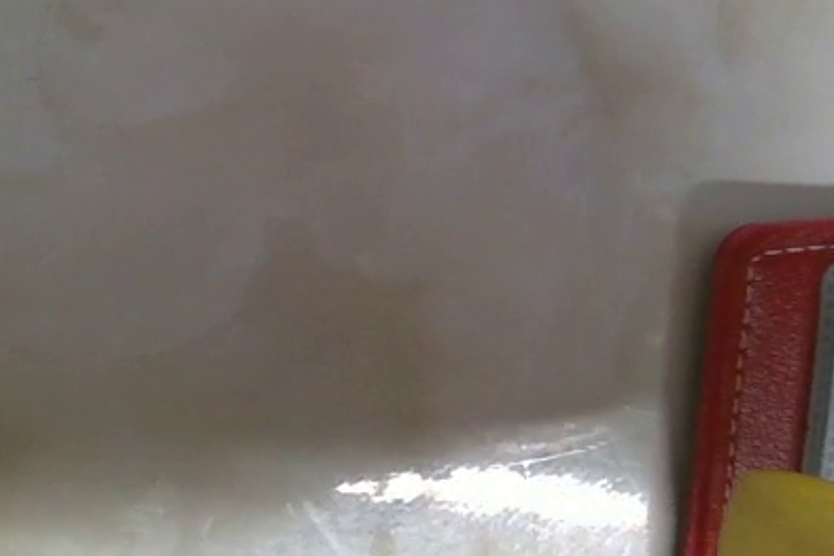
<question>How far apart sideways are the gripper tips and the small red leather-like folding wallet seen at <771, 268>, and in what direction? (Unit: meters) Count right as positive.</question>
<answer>0.053</answer>
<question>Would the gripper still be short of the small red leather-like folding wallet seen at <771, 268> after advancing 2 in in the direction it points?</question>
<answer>no</answer>
